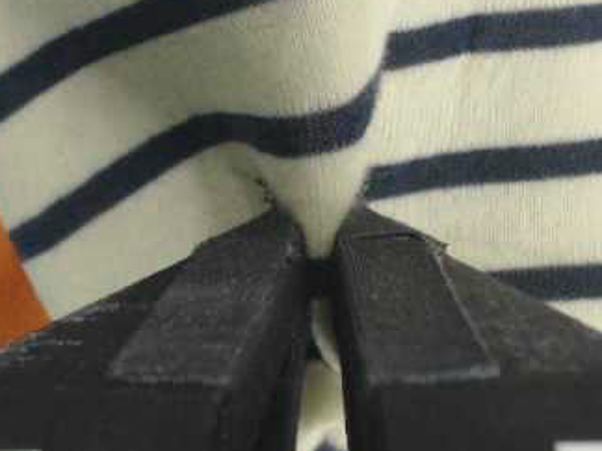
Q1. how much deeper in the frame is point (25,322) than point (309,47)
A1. The gap is 22.4 cm.

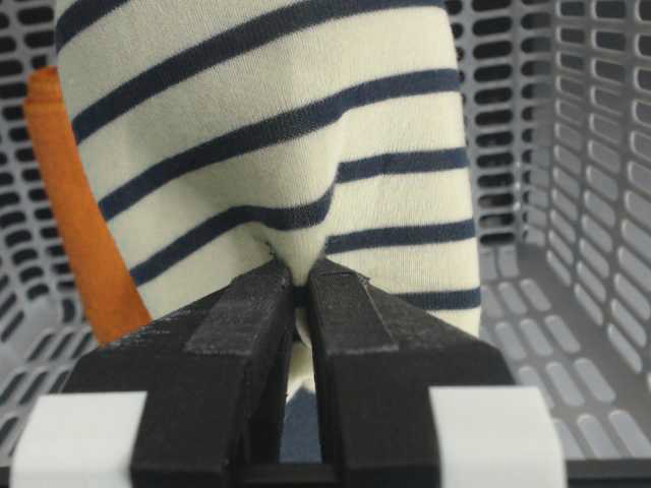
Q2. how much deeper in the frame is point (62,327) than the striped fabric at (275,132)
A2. The gap is 33.2 cm.

